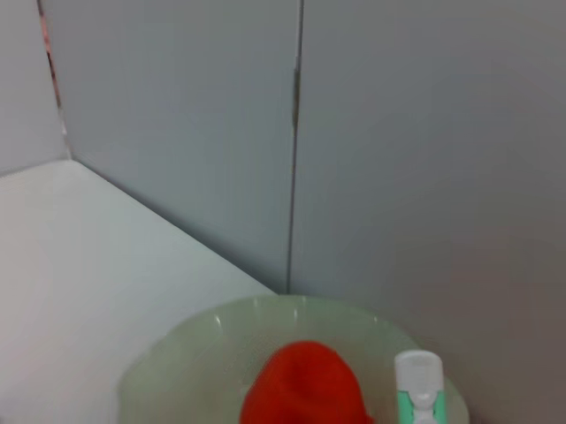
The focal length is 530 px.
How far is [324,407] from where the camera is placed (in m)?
0.327

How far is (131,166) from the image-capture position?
0.639 metres

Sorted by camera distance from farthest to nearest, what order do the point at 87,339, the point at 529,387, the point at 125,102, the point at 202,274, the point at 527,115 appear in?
the point at 125,102 > the point at 202,274 > the point at 87,339 > the point at 529,387 > the point at 527,115

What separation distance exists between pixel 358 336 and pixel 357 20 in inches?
8.85

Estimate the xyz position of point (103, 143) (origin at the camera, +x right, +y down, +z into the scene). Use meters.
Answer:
(-0.230, -0.086, 0.667)

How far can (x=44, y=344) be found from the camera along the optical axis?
440 millimetres

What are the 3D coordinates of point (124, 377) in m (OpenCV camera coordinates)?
(-0.104, 0.105, 0.343)

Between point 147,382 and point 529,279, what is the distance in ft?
0.824

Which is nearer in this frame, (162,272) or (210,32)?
(210,32)

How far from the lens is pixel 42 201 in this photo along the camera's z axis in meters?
0.634

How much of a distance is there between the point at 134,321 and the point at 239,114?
20.3 cm

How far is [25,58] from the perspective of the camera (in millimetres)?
647

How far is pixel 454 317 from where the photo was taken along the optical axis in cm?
38.7

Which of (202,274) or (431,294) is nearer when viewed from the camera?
(431,294)

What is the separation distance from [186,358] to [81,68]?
40.9 centimetres

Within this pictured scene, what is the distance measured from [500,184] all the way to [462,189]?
0.026 m

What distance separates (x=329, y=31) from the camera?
376mm

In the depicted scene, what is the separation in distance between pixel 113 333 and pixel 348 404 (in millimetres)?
220

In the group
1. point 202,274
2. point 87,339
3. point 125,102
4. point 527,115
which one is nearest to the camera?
point 527,115

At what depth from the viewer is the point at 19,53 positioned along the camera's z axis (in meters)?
0.641

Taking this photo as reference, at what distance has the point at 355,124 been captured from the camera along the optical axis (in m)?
0.390

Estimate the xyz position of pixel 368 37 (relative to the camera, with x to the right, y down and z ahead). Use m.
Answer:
(0.052, -0.116, 0.355)

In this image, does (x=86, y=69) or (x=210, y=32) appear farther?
(x=86, y=69)
